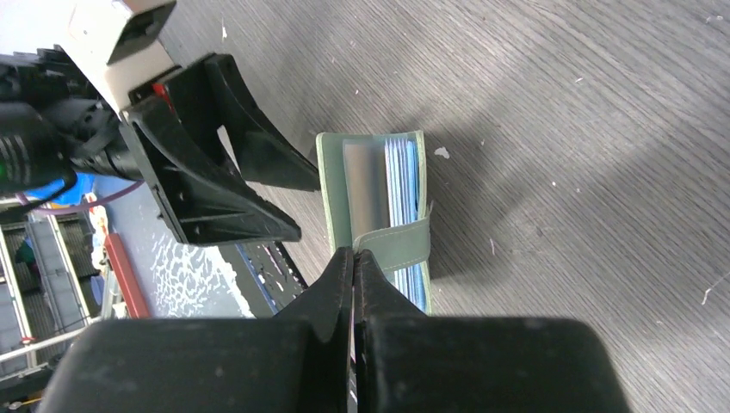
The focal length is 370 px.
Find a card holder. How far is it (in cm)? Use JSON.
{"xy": [399, 244], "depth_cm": 16.8}
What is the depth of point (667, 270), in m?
0.17
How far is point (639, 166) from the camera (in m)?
0.17
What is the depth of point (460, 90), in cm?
21.7
